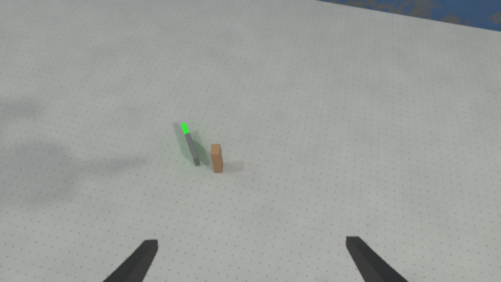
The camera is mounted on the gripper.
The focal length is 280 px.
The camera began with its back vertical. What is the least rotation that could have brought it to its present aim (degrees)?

60

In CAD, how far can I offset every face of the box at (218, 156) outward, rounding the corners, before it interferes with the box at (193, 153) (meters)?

0.021

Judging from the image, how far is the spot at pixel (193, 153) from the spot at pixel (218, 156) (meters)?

0.048

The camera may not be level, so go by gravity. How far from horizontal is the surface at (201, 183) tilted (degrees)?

0

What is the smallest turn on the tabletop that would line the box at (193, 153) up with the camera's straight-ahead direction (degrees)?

25

